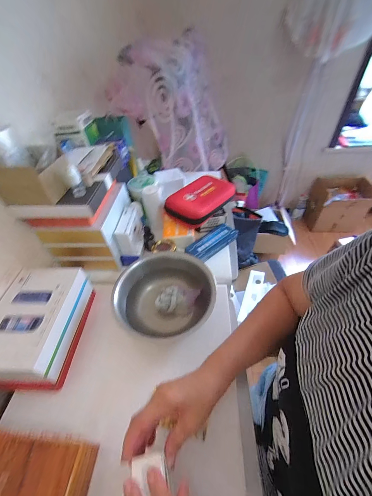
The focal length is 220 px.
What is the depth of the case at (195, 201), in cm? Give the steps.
Edges: (174, 218), (224, 179)
True size: about 18.5 cm
Apparent size = sqrt((224 - 174)^2 + (218 - 179)^2) = 63 px
Distance = focal length * true size / apparent size = 220 * 18.5 / 63 = 64.6 cm
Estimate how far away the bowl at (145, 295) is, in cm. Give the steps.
Edges: (111, 294), (216, 294)
True size: about 23.1 cm
Apparent size = 216 - 111 = 105 px
Distance = focal length * true size / apparent size = 220 * 23.1 / 105 = 48.4 cm
